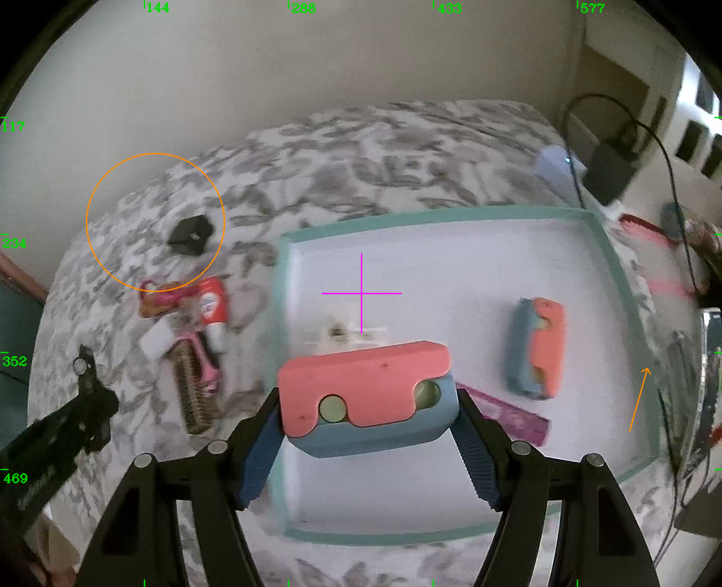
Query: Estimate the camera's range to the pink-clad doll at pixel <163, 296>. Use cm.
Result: 22.6 cm
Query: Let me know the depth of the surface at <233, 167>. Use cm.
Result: 33.9 cm
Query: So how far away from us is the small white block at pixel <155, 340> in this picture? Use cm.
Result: 20.1 cm
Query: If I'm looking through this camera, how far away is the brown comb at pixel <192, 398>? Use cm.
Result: 18.1 cm
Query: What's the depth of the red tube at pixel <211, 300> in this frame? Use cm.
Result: 22.9 cm
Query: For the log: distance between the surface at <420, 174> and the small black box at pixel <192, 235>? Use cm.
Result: 26.1 cm
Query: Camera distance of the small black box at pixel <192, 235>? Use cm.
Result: 25.9 cm
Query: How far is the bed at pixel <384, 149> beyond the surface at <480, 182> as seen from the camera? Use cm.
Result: 4.2 cm
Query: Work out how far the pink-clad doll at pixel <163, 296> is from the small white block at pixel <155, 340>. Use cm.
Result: 5.0 cm
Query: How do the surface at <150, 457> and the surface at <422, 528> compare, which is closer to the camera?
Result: the surface at <150, 457>
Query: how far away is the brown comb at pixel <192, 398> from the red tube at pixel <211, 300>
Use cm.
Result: 9.3 cm
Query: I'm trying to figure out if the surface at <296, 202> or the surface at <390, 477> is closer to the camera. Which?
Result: the surface at <390, 477>
